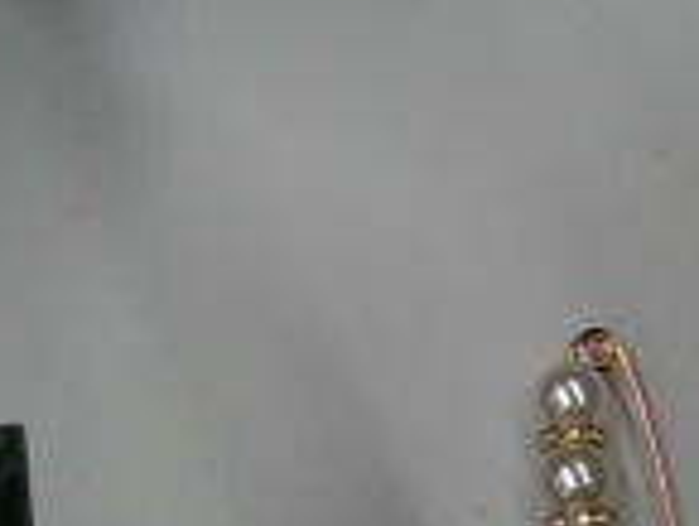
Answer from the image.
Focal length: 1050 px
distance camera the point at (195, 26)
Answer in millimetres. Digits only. 212
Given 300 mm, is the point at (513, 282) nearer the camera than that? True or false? true
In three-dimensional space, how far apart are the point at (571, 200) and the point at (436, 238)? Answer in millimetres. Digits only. 24
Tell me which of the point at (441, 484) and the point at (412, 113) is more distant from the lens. point at (412, 113)
